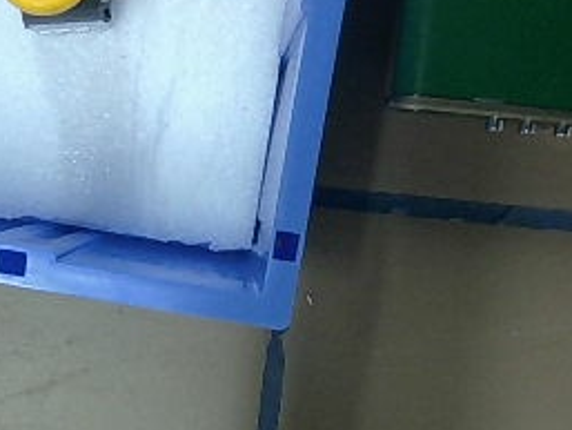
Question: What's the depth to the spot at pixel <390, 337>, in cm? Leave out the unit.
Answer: 51.1

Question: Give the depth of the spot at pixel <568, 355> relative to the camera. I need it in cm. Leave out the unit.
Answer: 51.7

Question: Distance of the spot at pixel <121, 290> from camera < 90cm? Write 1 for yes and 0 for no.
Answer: 1

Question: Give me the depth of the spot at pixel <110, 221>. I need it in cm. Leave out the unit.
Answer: 46.6

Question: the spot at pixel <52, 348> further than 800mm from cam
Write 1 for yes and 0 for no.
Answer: 0

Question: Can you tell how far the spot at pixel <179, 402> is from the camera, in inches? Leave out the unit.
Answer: 19.9

